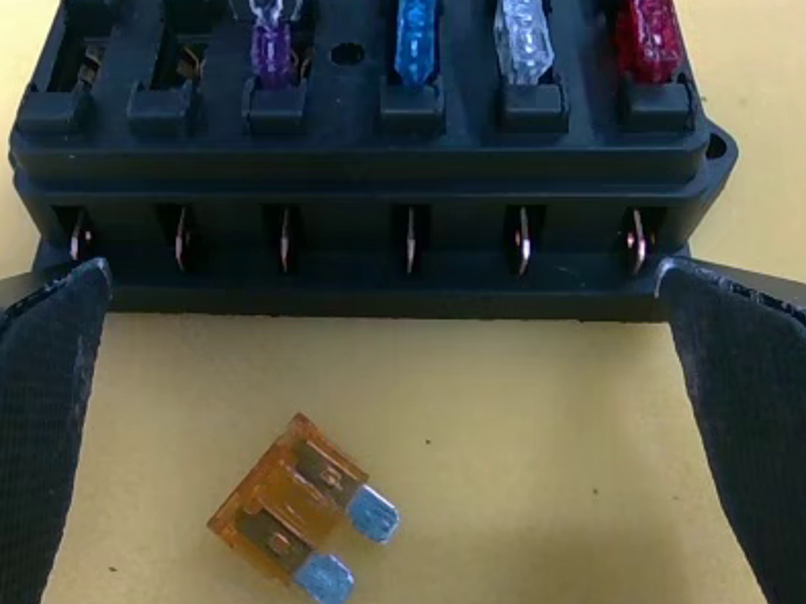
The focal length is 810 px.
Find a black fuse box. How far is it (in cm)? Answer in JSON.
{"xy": [369, 173], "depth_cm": 10.3}
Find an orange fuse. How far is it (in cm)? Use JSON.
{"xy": [301, 510], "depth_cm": 10.3}
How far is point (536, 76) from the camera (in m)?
0.10
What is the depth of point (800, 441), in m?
0.07
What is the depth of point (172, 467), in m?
0.11
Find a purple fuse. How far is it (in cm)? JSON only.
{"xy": [269, 48], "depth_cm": 10.2}
